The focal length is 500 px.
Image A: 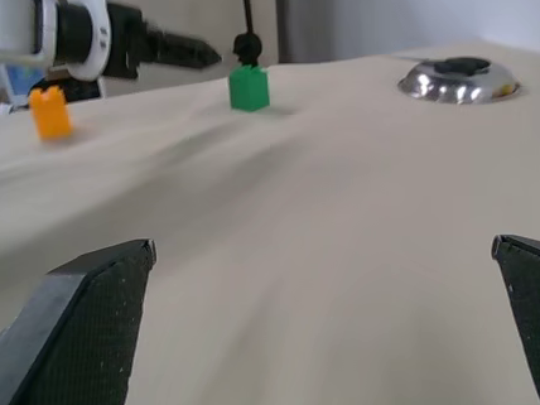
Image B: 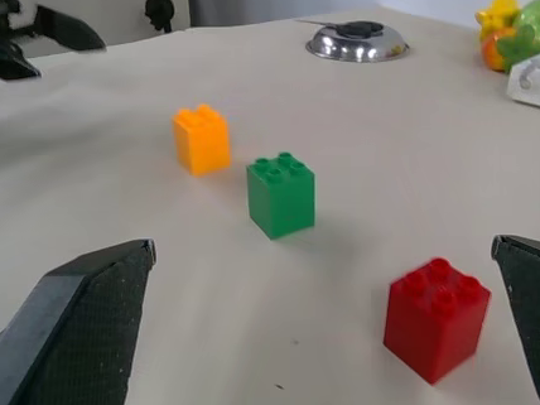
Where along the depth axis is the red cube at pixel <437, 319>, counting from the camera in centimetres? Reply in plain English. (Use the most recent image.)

Approximately 20.5 cm.

